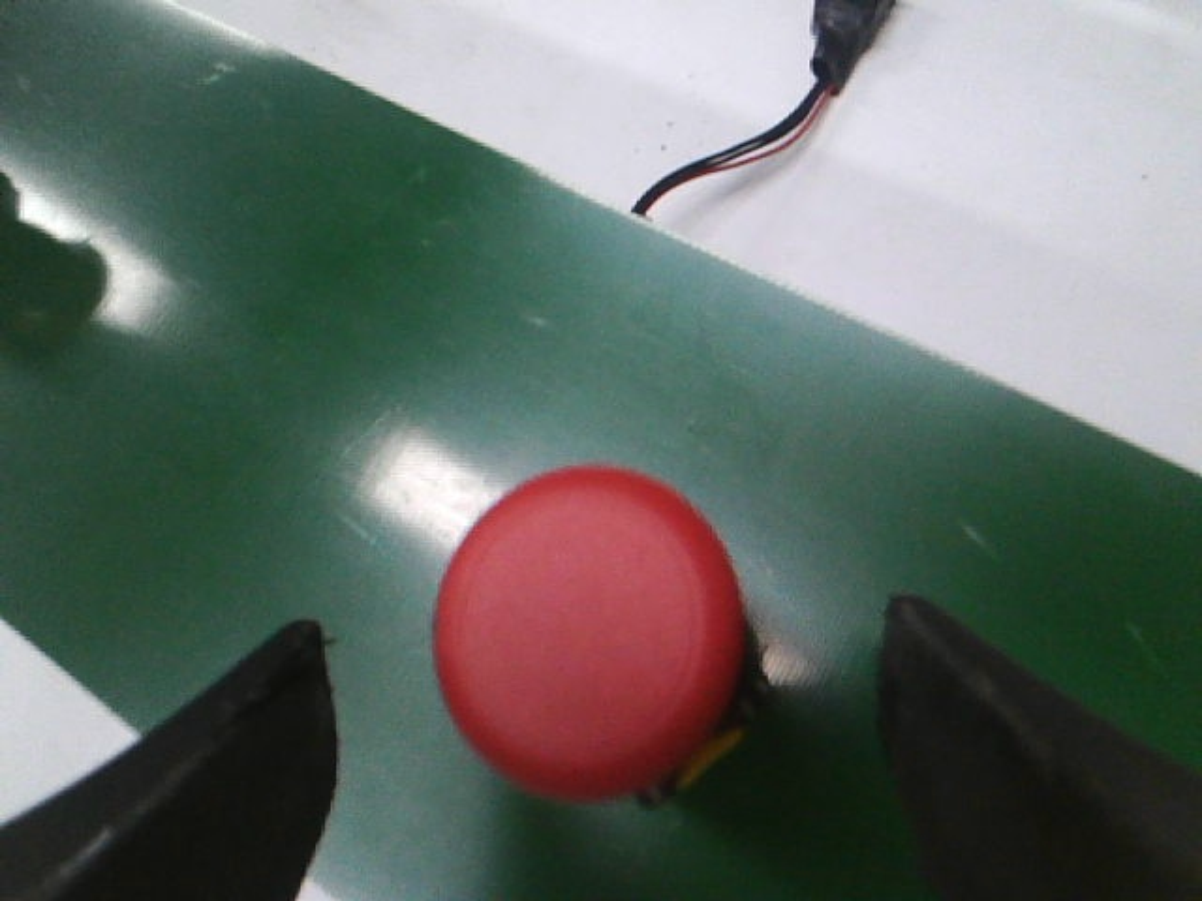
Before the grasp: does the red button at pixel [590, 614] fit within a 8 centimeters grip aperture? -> Yes.
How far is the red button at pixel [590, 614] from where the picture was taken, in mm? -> 104 millimeters.
